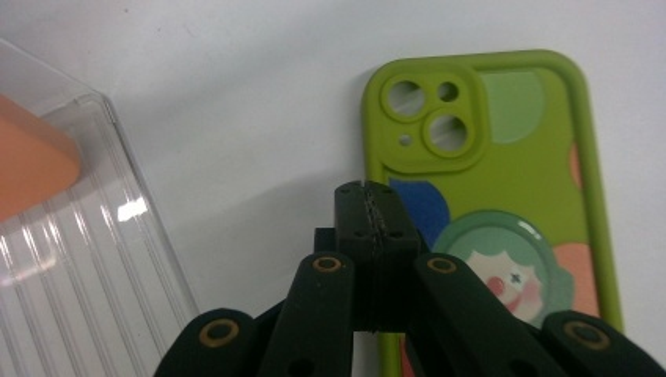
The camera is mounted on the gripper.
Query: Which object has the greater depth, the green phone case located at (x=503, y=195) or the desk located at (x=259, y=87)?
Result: Probably the desk.
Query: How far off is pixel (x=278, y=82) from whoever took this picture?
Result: 13.3 centimetres or so.
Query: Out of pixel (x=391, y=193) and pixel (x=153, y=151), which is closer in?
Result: Pixel (x=391, y=193) is the nearer one.
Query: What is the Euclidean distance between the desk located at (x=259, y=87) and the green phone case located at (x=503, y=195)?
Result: ~9.7 centimetres
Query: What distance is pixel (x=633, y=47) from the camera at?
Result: About 12.6 centimetres.
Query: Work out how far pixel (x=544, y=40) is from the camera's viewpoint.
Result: I'd say 12.9 centimetres.
